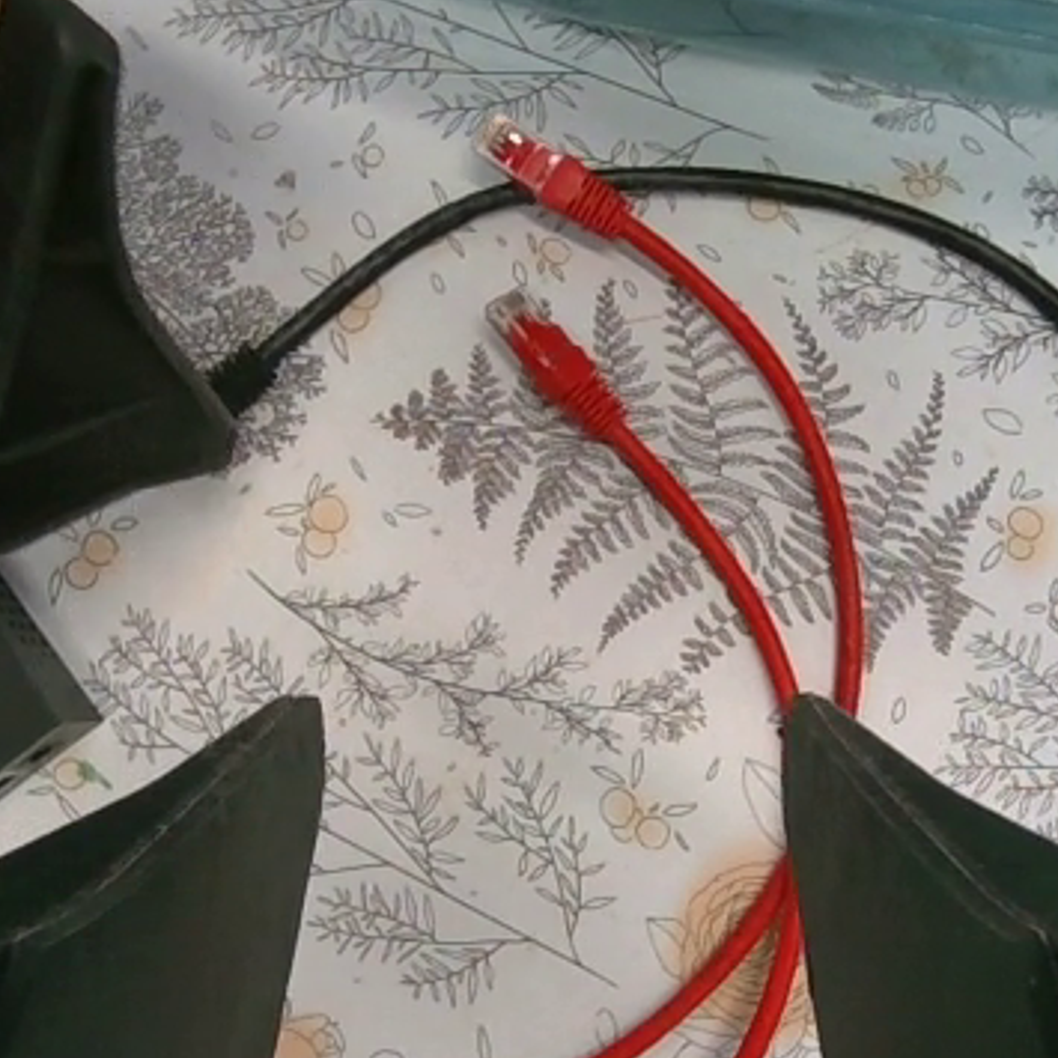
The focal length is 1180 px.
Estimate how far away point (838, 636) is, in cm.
29.3
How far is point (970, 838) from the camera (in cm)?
9.6
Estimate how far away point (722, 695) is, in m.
0.294
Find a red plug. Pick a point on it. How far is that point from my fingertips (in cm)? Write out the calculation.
Where the fingertips would meet: pixel (550, 724), depth ≈ 14.9 cm
Red plug: pixel (555, 365), depth ≈ 29.4 cm
Forward = object depth - fingertip depth = 29.4 - 14.9 = 14.5 cm
Right of the fingertips ≈ 0.0 cm
Down from the fingertips ≈ -7.1 cm
Straight-line distance = √(forward² + right² + down²) = √(14.5² + 0.0² + (-7.1)²) = 16.1 cm
